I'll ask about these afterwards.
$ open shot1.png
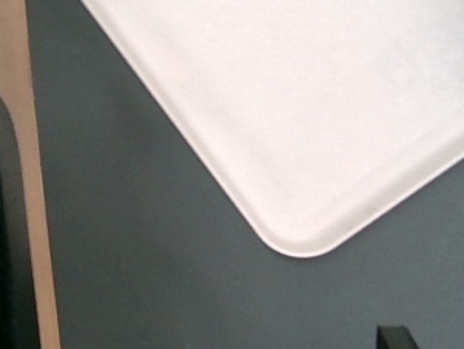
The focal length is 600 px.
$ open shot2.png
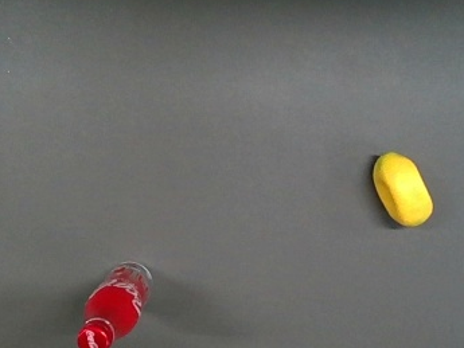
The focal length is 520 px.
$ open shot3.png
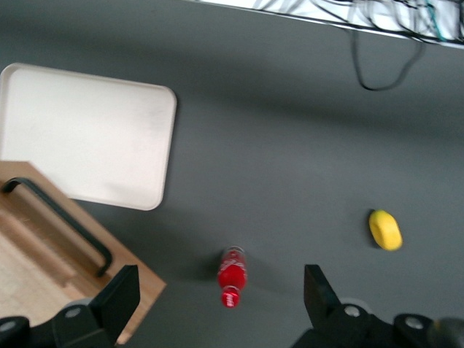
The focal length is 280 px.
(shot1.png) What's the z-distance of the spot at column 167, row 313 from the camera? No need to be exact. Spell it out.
Four hundred seventeen millimetres
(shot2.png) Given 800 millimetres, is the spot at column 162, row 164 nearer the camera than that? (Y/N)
Y
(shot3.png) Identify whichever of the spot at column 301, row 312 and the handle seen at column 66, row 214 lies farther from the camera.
The spot at column 301, row 312
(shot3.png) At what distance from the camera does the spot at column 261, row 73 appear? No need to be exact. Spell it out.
Five hundred ninety-eight millimetres
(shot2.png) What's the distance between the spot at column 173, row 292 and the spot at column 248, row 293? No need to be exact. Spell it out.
Eighty-nine millimetres
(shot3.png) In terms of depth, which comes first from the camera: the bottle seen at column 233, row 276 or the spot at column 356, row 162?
The bottle seen at column 233, row 276
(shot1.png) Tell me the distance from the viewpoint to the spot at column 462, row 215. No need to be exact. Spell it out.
Three hundred ninety millimetres
